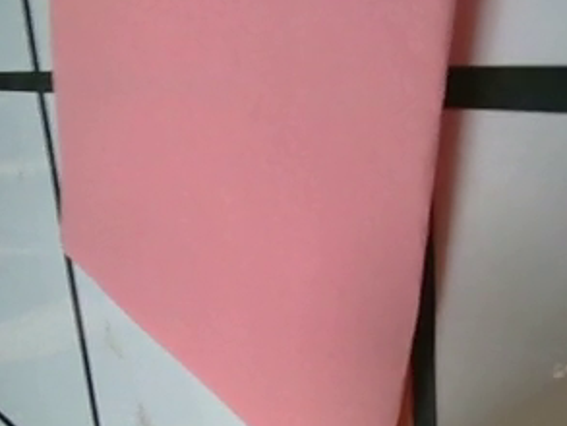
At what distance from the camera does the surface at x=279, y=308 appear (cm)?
Approx. 10.4 cm
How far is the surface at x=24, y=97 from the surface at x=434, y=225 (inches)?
Approx. 4.4 in
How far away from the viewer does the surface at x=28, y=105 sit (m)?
Approx. 0.163 m
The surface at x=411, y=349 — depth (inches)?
Approx. 3.3 in
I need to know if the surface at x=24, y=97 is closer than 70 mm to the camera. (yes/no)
No
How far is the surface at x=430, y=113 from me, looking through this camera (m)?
Approx. 0.076 m
